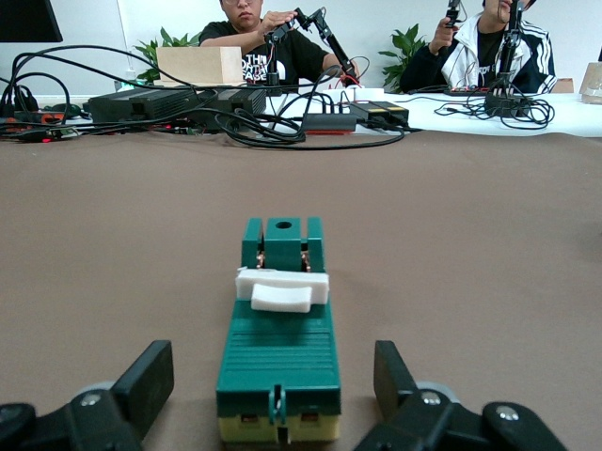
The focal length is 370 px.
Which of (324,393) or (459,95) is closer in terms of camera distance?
(324,393)

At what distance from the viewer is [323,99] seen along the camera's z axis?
2.193 ft

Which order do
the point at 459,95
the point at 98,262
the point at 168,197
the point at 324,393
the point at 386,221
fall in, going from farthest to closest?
the point at 459,95
the point at 168,197
the point at 386,221
the point at 98,262
the point at 324,393

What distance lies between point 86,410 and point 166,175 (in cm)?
35.5

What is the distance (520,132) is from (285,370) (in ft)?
2.218

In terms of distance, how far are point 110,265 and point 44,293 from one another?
0.041 metres

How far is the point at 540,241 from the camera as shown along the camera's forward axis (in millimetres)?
276

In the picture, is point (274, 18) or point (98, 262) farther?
point (274, 18)

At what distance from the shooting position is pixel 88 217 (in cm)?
32.1

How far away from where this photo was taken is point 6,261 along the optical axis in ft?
0.837

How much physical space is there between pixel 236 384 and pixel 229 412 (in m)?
0.010

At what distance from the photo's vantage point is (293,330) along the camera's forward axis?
14.8cm

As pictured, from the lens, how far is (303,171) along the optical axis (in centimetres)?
43.5

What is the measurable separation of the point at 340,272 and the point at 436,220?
0.119 m

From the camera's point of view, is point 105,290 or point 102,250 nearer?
point 105,290

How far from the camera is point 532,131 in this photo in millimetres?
659

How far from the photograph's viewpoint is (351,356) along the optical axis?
17.4 cm

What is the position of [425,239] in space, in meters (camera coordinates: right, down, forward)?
(0.094, 0.007, 0.281)

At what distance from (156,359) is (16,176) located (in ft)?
1.383

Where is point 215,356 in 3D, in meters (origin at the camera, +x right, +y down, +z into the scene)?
(-0.042, 0.061, 0.176)

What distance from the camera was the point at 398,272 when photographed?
239 millimetres

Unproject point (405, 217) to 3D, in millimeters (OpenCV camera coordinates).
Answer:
(89, -11, 317)

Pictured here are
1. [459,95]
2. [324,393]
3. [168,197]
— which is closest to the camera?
[324,393]
